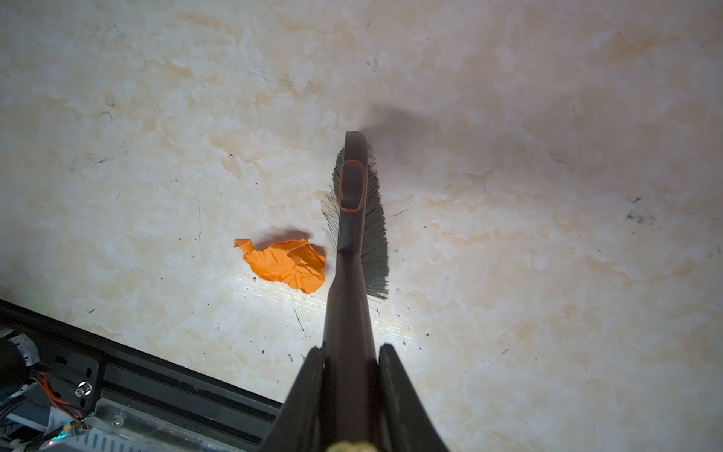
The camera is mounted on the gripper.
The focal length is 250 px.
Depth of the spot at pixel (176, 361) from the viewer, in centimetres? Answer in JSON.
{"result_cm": 28.9}
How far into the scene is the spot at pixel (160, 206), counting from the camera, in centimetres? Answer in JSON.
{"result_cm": 27.8}
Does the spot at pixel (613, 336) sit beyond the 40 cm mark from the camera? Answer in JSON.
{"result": false}
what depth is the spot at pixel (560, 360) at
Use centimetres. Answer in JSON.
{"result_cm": 26.0}
